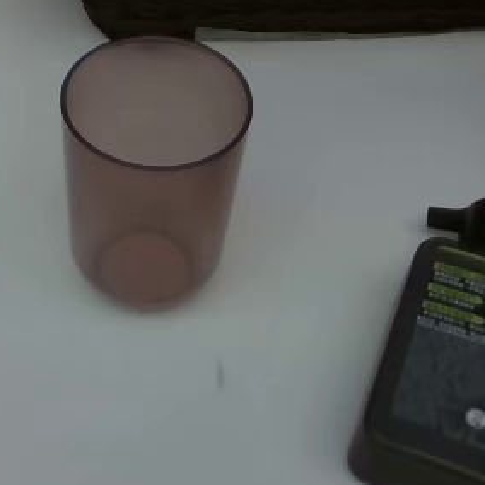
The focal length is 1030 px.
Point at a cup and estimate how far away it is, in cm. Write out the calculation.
Pixel: (156, 110)
Endpoints: (157, 38), (157, 308)
Span in pixels = 308 - 38 = 270 px
Physical span: about 10.9 cm
Distance = focal length * physical span / span in pixels = 1030 * 10.9 / 270 = 41.6 cm
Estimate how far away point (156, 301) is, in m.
0.43
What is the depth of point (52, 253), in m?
0.45
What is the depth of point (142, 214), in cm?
37.5
